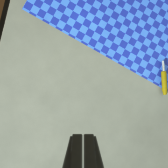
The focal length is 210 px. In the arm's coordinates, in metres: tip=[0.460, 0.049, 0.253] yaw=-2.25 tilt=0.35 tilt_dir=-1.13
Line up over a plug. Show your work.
Plug: pixel (164, 79)
Where the gripper would land: (61, 106)
Error right in the picture: about 0.167 m
Error up in the picture: about 0.042 m
Picture right, in the arm's axes = (cos(yaw), sin(yaw)) = (cos(-2.25), sin(-2.25)) = (-0.628, -0.778)
Picture up, in the arm's axes = (-sin(yaw), cos(yaw)) = (0.778, -0.628)
Move = error right * picture right + error up * picture up = 0.167 * (-0.628, -0.778) + 0.042 * (0.778, -0.628) = (-0.072, -0.156) m
Target = tip + move = (0.460, 0.049) + (-0.072, -0.156) = (0.388, -0.107) m
Distance to move = sqrt((-0.072)^2 + (-0.156)^2) = 0.172 m
Already lined up (within 0.02 m)? 0.172 >= 0.02, so no
